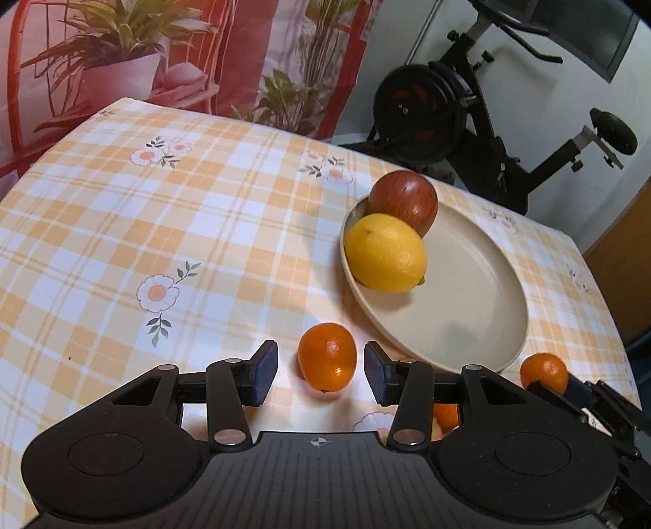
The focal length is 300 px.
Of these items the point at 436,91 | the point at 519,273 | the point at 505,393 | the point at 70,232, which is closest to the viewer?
the point at 505,393

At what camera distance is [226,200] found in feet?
0.848

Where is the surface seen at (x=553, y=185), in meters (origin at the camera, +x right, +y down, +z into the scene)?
(1.038, -0.402, 1.005)

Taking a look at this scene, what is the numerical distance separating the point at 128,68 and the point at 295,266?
443 millimetres

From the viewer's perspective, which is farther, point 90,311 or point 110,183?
point 110,183

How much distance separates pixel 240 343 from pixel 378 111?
1399mm

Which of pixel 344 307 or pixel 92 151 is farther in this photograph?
pixel 92 151

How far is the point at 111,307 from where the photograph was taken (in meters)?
0.171

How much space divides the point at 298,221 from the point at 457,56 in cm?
116.4

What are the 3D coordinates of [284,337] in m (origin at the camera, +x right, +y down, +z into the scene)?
(-0.023, 0.040, 0.196)

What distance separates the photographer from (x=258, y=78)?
1.887ft

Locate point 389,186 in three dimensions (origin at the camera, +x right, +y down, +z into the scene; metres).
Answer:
(0.058, -0.074, 0.239)

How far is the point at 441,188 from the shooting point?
15.41 inches

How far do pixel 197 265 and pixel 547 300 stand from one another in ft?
1.283

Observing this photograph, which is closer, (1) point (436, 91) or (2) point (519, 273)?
(2) point (519, 273)

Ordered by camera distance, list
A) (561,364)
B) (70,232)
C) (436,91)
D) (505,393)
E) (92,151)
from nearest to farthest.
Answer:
1. (505,393)
2. (561,364)
3. (70,232)
4. (92,151)
5. (436,91)

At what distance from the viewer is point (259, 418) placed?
0.161 metres

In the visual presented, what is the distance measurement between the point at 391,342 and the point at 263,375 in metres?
0.127

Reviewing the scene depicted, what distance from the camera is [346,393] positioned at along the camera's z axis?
18.4cm

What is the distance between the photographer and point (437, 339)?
0.223 m

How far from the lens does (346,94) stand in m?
0.832

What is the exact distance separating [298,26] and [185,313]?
0.683 m

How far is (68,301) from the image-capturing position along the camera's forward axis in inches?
6.31
